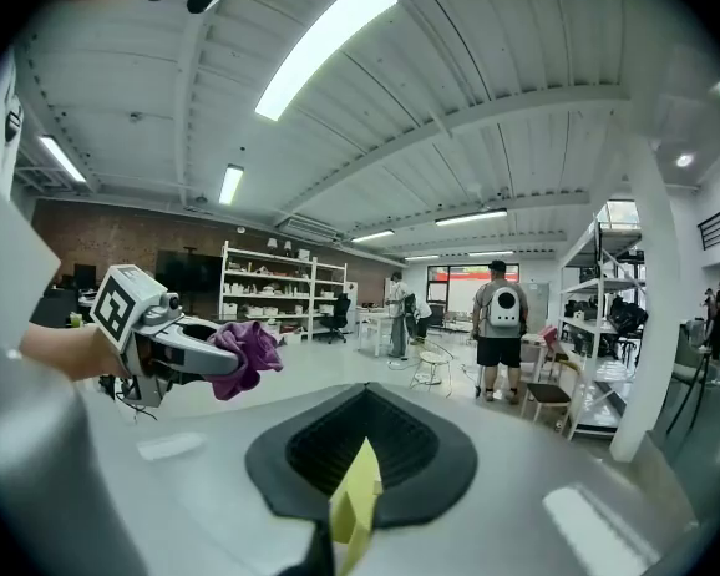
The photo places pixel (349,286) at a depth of 16.8 feet.
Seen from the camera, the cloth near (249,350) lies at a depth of 0.6 feet.
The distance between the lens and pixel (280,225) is 12.9 feet.
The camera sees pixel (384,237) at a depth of 16.0 feet.
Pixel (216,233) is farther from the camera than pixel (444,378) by 2.7 feet.
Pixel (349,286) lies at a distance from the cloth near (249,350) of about 16.2 feet.
